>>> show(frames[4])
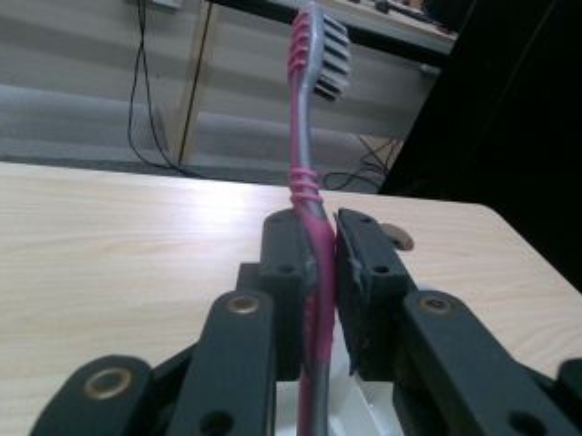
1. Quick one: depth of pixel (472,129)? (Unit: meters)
About 1.37 meters.
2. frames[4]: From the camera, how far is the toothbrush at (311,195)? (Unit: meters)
About 0.10 meters.
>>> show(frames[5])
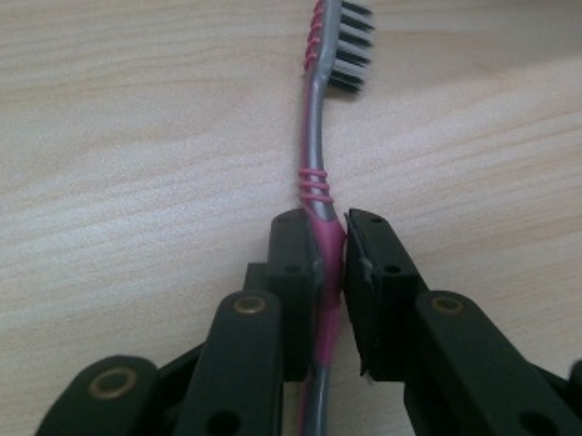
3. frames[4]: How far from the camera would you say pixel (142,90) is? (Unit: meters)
About 1.32 meters.
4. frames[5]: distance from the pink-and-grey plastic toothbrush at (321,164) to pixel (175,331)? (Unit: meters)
About 0.06 meters.
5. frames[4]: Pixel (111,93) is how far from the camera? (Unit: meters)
About 1.30 meters.
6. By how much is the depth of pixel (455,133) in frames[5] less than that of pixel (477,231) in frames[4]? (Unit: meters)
0.44 meters.
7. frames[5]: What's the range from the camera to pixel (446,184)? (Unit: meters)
About 0.12 meters.
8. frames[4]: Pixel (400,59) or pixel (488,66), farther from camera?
Pixel (400,59).
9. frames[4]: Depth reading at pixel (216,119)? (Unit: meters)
About 1.60 meters.
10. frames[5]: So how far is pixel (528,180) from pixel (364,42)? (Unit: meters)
About 0.07 meters.
